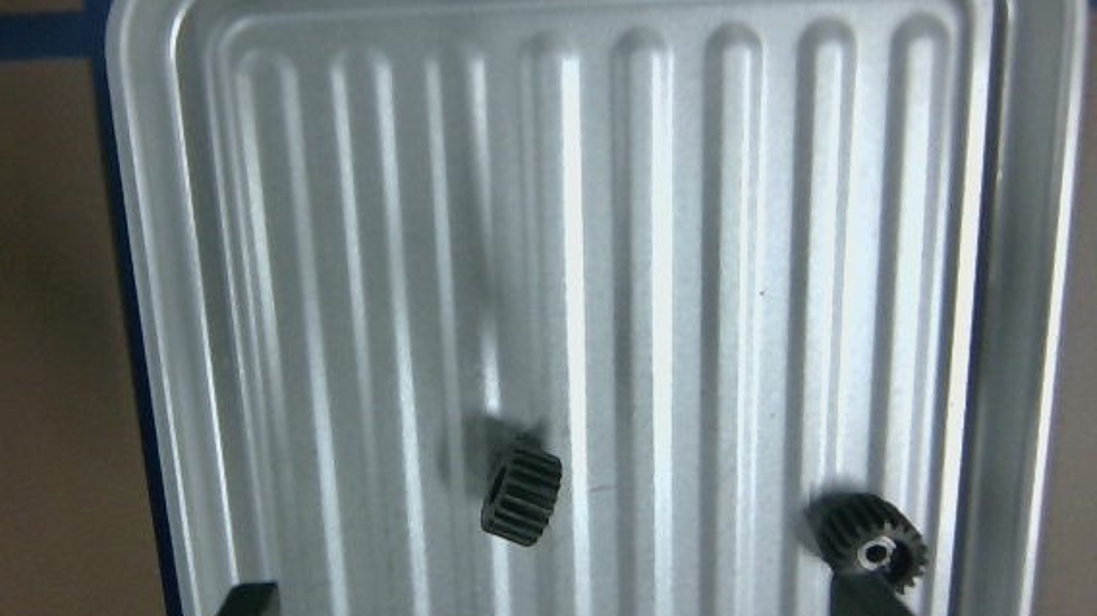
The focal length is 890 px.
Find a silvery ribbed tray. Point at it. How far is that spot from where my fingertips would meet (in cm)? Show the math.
Where the fingertips would meet: pixel (550, 603), depth ~ 16.0 cm
Silvery ribbed tray: pixel (151, 4), depth ~ 18.0 cm
Ahead = object depth - fingertip depth = 18.0 - 16.0 = 2.0 cm
Right of the fingertips ~ -7.9 cm
Down from the fingertips ~ -11.3 cm
Distance = sqrt(ahead**2 + right**2 + down**2) = sqrt(2.0**2 + (-7.9)**2 + (-11.3)**2) = 13.9 cm
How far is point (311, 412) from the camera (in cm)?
20.9
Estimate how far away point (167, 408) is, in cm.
20.1
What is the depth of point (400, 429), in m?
0.210
